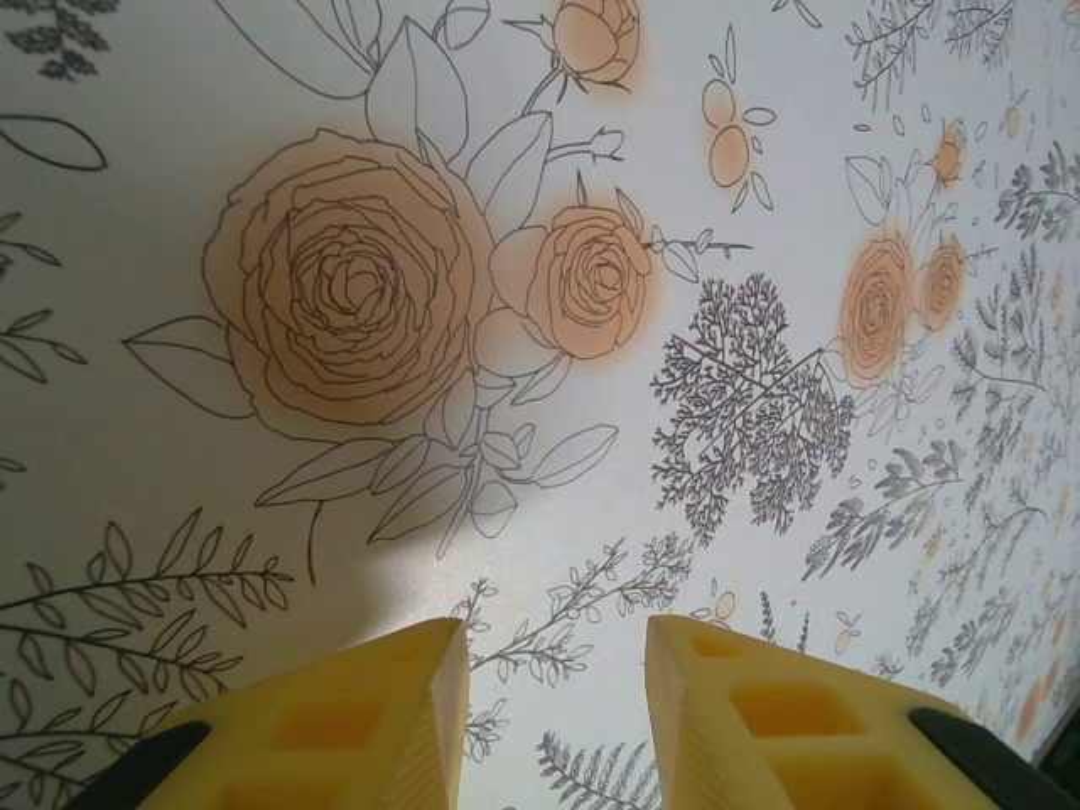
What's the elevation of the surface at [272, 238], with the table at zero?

It's 0 cm up.

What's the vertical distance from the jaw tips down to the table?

The tips are 2 cm up.

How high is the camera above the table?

It's 9 cm up.

